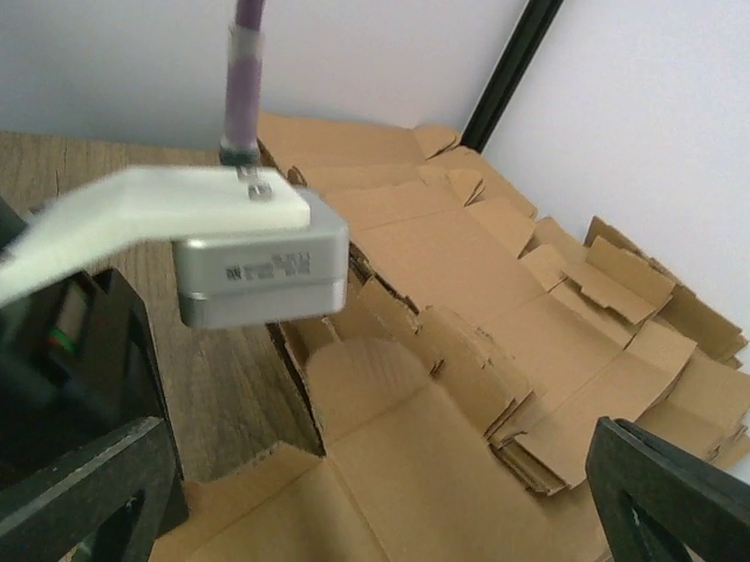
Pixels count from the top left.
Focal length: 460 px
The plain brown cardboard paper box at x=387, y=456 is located 4.1 inches from the end effector's fingertips.
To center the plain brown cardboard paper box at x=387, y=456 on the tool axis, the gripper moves 0.1 inches to the right and 3.0 inches down.
